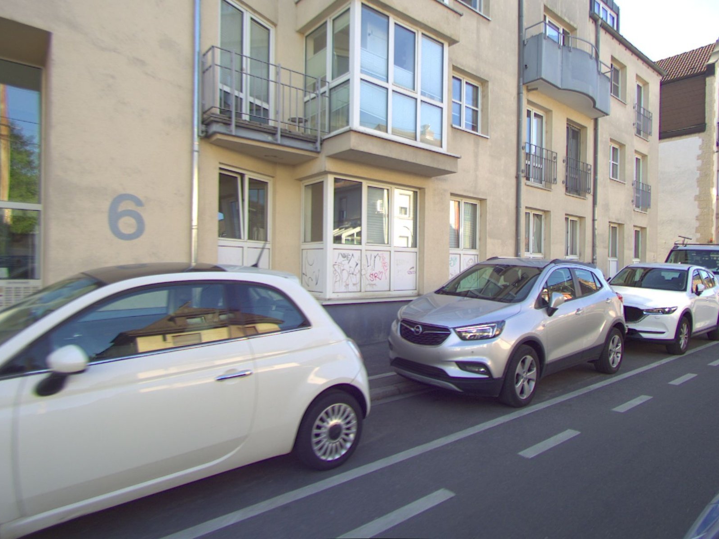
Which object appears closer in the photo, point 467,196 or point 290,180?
point 290,180

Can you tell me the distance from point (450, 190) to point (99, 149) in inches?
256

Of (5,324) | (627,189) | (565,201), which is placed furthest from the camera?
(627,189)

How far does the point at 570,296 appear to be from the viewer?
5.65 metres

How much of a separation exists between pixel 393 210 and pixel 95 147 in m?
5.02

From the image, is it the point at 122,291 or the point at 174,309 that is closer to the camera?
the point at 122,291

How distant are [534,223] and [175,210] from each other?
9.53m

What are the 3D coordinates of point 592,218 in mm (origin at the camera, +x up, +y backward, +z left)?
(1555, -13683, -7321)

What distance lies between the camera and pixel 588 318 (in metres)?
5.85

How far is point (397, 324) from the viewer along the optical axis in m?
5.54

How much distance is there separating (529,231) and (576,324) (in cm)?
700

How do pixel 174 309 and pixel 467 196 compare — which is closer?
pixel 174 309

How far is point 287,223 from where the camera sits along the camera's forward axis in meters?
8.45

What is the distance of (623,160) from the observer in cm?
1544

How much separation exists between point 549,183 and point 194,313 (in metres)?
11.6

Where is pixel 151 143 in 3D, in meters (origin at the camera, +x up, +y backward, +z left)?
(1.68, -6.31, 2.88)

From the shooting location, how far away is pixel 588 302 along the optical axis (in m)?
5.89

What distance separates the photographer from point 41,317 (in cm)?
241

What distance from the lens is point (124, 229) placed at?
19.9 feet

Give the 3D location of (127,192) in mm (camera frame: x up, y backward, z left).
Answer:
(997, -6089, 3083)

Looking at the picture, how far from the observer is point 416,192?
9.33 meters

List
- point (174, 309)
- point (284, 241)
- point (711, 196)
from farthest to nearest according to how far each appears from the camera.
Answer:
1. point (711, 196)
2. point (284, 241)
3. point (174, 309)

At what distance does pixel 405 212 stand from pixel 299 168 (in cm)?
228
